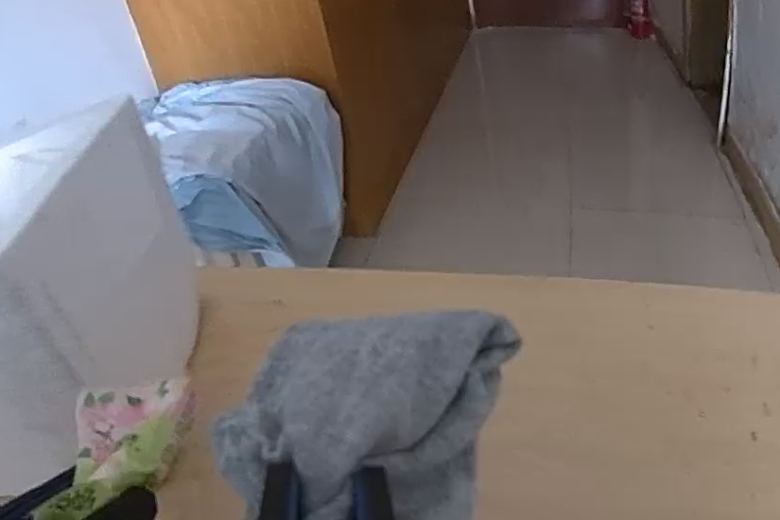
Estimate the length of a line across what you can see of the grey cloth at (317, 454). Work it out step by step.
True size ≈ 6.9 cm
Opposite edges: (216, 425), (474, 499)
Apparent size = √((474 - 216)² + (499 - 425)²) = 268 px
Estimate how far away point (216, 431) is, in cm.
14.2
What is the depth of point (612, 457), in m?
0.246
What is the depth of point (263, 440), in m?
0.132
